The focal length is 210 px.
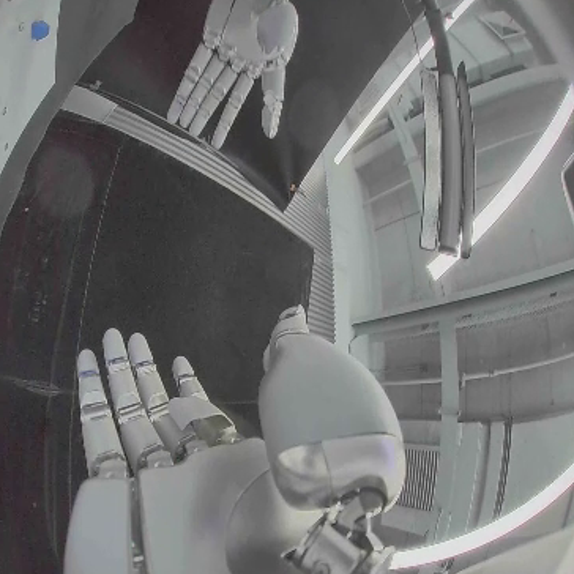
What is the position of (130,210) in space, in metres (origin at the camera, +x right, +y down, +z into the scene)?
(-0.558, -0.244, 0.627)

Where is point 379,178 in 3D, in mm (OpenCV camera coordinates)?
(1381, -1278, 2930)

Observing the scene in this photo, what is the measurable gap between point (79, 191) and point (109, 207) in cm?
12.2

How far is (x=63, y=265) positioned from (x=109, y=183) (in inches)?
11.25

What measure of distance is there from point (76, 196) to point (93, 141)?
0.587 ft

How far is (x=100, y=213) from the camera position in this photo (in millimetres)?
539

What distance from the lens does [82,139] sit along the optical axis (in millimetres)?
458

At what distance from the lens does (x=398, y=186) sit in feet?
8.997

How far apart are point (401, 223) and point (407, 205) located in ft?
0.705

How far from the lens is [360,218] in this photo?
106.84 inches

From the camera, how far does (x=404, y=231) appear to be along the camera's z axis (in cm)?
268.3

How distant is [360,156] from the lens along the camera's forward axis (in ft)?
9.808

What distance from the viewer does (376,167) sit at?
294.0 cm

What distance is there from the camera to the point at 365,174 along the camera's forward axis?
3.065m

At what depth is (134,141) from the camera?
0.624 m

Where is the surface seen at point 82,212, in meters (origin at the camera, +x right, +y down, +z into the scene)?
(-0.666, -0.230, 0.488)

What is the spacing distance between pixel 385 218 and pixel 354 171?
69.3 centimetres

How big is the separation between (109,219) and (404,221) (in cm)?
311.5
